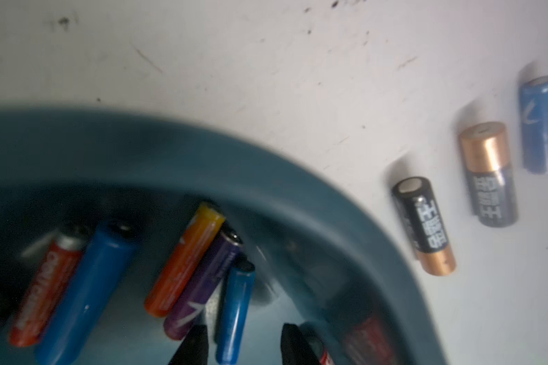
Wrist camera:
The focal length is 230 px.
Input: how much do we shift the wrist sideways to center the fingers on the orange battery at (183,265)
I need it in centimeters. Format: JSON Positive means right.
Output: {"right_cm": -2}
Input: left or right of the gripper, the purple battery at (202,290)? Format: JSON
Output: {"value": "left"}
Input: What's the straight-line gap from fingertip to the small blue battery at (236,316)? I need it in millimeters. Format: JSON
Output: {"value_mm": 9}
